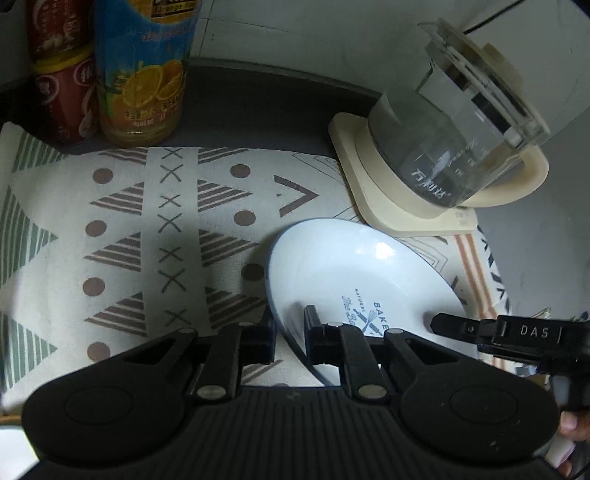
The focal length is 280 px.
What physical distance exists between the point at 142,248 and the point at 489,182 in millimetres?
318

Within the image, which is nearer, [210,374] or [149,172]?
[210,374]

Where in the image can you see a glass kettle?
(443, 148)

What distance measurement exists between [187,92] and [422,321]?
0.983ft

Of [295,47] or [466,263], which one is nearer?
[295,47]

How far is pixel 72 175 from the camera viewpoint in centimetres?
16.9

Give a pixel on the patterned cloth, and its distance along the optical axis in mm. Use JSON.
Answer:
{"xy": [148, 240], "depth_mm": 181}

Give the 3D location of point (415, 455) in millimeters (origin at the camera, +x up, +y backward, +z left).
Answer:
(-40, -37, -24)

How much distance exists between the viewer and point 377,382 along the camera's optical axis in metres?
0.063

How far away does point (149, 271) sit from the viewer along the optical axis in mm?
174

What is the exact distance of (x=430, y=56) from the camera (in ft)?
0.557

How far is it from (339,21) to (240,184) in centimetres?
20.8

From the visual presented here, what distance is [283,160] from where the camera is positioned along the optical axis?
25.4 centimetres

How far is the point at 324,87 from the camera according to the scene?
11.30 inches

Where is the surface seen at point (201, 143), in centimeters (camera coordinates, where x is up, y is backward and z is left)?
(9.2, -22.8, 8.2)

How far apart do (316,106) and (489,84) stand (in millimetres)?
200

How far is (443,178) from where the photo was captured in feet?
0.696

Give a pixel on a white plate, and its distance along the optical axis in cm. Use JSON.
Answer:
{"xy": [350, 266], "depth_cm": 21.2}

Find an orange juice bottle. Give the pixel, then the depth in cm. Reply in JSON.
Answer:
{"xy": [144, 74], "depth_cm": 14.1}

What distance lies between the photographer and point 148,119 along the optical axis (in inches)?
7.13

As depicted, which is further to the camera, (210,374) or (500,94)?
(500,94)
